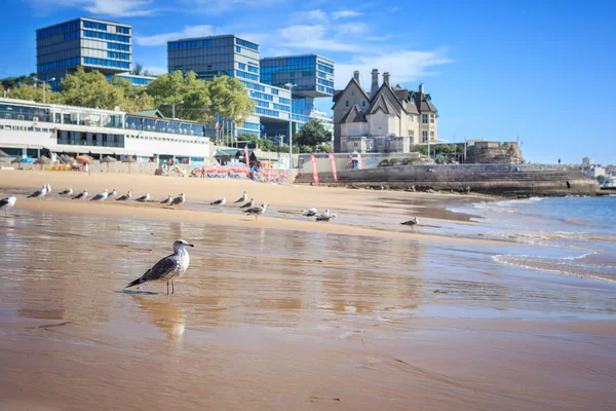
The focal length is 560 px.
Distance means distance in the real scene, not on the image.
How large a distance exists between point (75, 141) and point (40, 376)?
62.1m

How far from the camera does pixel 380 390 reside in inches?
144

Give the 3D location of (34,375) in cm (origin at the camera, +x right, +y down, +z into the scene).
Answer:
(-166, 103, 343)

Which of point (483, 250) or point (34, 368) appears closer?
point (34, 368)

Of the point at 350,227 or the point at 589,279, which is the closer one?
the point at 589,279

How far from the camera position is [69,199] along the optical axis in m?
21.6

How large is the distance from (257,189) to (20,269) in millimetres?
34212

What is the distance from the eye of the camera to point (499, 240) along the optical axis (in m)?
17.1

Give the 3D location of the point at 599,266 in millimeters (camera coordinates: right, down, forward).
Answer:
(6230, 1308, 12086)

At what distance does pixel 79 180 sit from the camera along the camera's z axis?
32844 millimetres

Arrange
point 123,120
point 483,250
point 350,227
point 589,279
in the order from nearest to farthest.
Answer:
point 589,279, point 483,250, point 350,227, point 123,120

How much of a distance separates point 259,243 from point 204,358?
325 inches

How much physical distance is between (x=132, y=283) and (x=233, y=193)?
28284mm

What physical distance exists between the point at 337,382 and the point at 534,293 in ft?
17.3

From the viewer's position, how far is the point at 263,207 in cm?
1905

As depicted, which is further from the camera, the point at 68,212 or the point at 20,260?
the point at 68,212

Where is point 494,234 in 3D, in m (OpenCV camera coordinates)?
(6.31, 0.99, 19.11)

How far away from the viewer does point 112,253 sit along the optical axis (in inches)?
358

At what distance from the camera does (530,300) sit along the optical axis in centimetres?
746

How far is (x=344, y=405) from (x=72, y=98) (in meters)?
79.8

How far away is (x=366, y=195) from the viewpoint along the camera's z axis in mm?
49281

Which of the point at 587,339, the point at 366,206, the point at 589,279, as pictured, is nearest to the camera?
the point at 587,339

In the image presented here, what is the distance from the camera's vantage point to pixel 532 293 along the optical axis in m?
8.07
